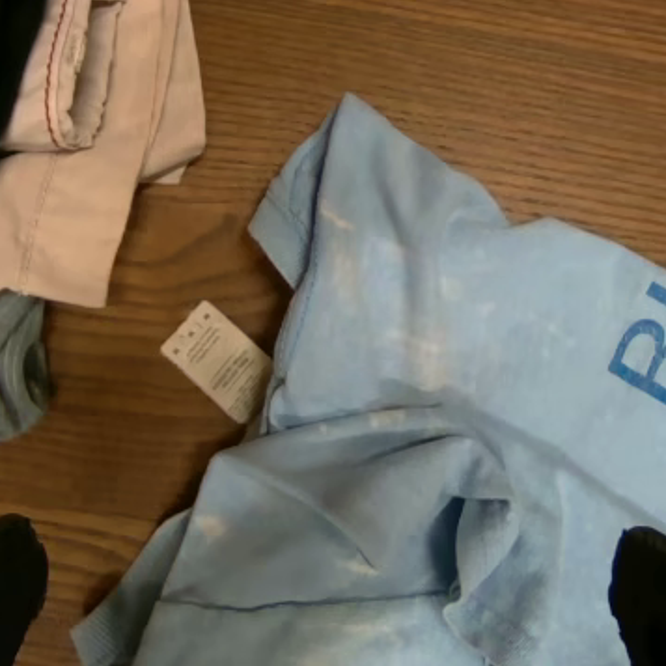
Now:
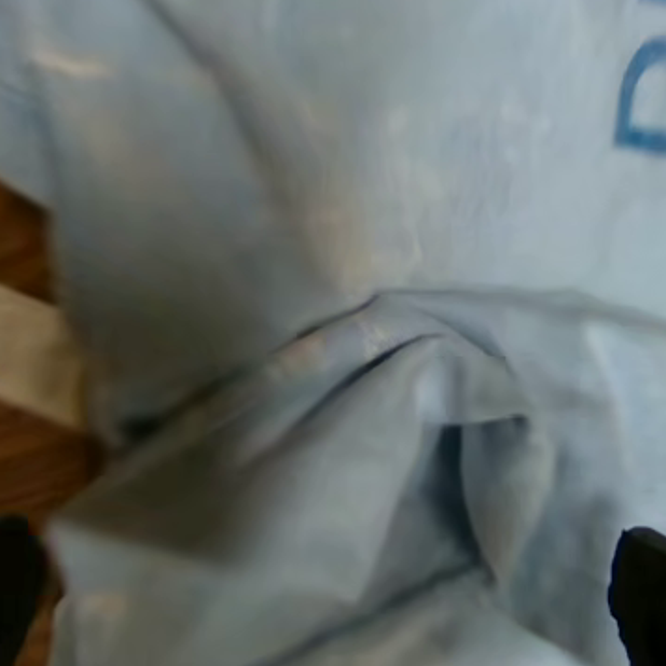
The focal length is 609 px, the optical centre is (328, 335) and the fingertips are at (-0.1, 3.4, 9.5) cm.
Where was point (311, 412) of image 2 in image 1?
[384, 456]
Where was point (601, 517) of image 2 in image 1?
[534, 588]
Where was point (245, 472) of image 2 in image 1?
[344, 467]
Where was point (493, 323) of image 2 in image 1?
[504, 446]
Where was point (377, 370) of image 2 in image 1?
[432, 443]
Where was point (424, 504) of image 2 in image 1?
[423, 545]
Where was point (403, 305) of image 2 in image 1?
[456, 414]
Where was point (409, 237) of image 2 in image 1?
[471, 378]
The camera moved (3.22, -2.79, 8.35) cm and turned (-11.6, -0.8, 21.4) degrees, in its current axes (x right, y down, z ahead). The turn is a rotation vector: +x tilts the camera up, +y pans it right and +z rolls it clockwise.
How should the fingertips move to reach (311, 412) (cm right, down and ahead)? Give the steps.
Match in image 1: (384, 456)
Lens distortion: small
With the camera's turn undone = (384, 456) rotated by (11.6, 0.8, -21.4) degrees = (409, 304)
Disparity in y = 304 - 412 = -108 px
Pixels from centre = 304 - 335 = -31 px
Depth = (focal length × move down - pixels from centre × move ahead) / disparity = (609 × (-2.79) - (-31) × 8.35) / (-108) = (-1699.11 - (-258.85)) / (-108) = -1440.26 / (-108) = 13.3 cm
Right of the camera = (x - centre x) × depth / focal length = (311 - 328) × 13.3 / 609 = -0.4 cm
Down from the camera = (y - centre y) × depth / focal length = (412 - 335) × 13.3 / 609 = 1.7 cm
Offset = (right, down, depth) - fingertips = (-0.4, 1.7, 13.3) - (-0.1, 3.4, 9.5) = (-0.3, -1.7, 3.8) cm
If I closed now, would that point be between the fingertips? no
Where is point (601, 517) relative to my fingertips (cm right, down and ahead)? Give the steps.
Match in image 1: (534, 588)
Lens distortion: small
With the camera's turn undone = (534, 588) rotated by (11.6, 0.8, -21.4) degrees = (586, 369)
Disparity in y = 369 - 517 = -148 px
Pixels from centre = 369 - 335 = 34 px
Depth = (focal length × move down - pixels from centre × move ahead) / disparity = (609 × (-2.79) - 34 × 8.35) / (-148) = (-1699.11 - 283.9) / (-148) = -1983.01 / (-148) = 13.4 cm
Right of the camera = (x - centre x) × depth / focal length = (601 - 328) × 13.4 / 609 = 6.0 cm
Down from the camera = (y - centre y) × depth / focal length = (517 - 335) × 13.4 / 609 = 4.0 cm
Offset = (right, down, depth) - fingertips = (6.0, 4.0, 13.4) - (-0.1, 3.4, 9.5) = (6.1, 0.6, 3.9) cm
If I closed now, would that point be between the fingertips? no
